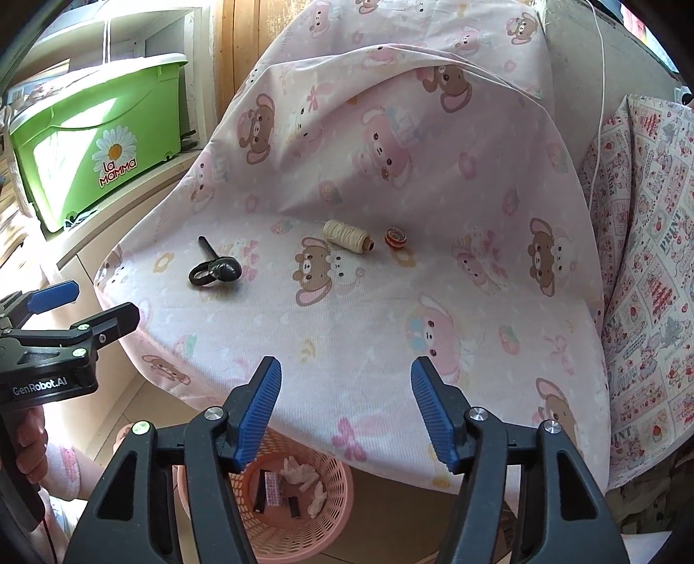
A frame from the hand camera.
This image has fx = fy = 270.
Say which is nearer to the lens: the surface at (263,186) or the surface at (541,239). -> The nearer one is the surface at (541,239).
The surface at (270,392): more than 80 millimetres from the lens or not? -> yep
the depth at the surface at (545,329) in millimetres? -> 206 millimetres, roughly.
Report the point-to-point distance between the small red ball seen at (396,237) and the surface at (427,183). Measure in millimetres. -> The distance is about 67 millimetres.
